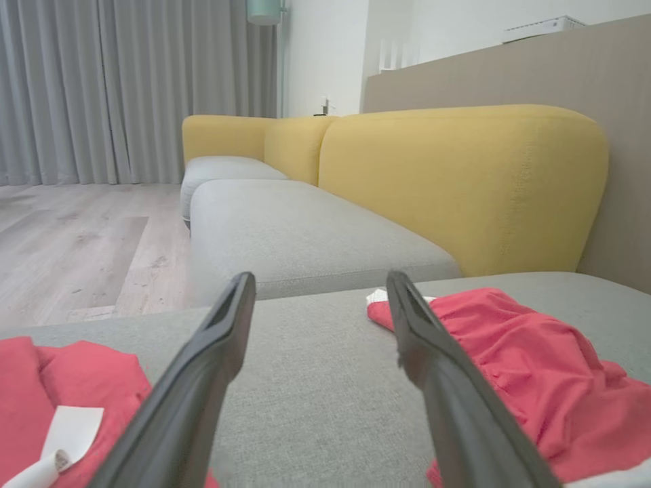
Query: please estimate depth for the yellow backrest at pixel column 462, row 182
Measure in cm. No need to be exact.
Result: About 81 centimetres.
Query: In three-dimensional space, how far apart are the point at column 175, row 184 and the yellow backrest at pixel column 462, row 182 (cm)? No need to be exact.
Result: Best guess: 308 centimetres.
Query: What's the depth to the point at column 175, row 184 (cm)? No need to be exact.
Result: About 327 centimetres.
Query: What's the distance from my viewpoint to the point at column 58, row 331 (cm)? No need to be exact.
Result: Maybe 34 centimetres.
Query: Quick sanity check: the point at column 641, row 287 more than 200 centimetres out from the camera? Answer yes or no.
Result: no
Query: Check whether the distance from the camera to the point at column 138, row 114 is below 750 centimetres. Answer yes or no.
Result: yes
